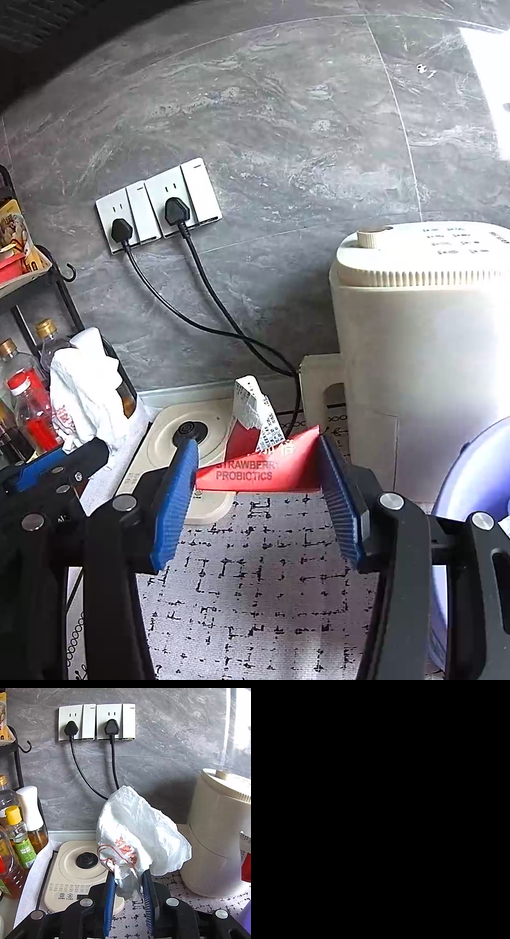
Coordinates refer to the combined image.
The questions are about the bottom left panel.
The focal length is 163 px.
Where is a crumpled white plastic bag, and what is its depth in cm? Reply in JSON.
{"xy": [141, 836], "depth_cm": 10.6}
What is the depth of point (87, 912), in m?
0.07
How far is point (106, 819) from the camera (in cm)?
10.7
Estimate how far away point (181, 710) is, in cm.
29.5
